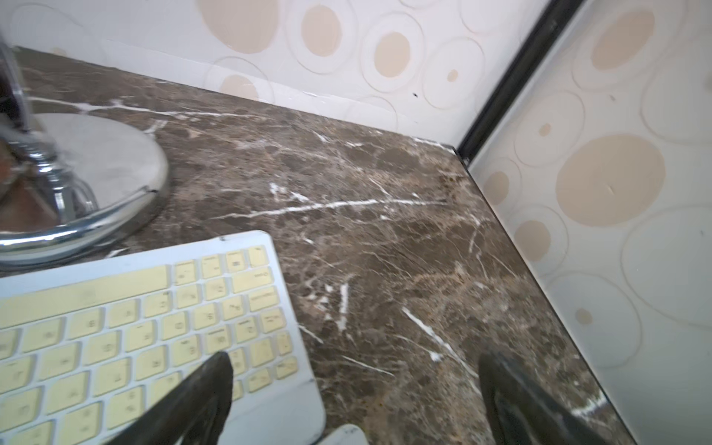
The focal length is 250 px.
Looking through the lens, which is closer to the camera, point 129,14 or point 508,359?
point 508,359

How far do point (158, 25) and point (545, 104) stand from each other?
56.2 cm

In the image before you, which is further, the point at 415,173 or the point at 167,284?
the point at 415,173

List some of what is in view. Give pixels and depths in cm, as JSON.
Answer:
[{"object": "chrome hook stand", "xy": [88, 184], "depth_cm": 18.4}]

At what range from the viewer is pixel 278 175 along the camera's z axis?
0.281 meters

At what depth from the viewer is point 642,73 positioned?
27.7 centimetres

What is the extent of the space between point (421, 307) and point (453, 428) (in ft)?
0.264

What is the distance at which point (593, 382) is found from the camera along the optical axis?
8.83 inches

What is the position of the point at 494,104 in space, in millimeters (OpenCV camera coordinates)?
(246, -191, 438)

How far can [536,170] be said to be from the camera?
0.379 metres

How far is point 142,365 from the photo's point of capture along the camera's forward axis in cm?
14.1

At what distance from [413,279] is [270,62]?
1.186 ft

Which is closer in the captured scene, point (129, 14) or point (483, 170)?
point (129, 14)

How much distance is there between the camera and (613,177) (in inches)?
11.43

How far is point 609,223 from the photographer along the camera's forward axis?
289mm

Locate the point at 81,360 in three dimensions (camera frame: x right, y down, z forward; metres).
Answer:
(-0.149, 0.071, 0.135)

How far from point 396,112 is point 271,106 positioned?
21.6 cm

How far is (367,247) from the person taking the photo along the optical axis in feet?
0.820
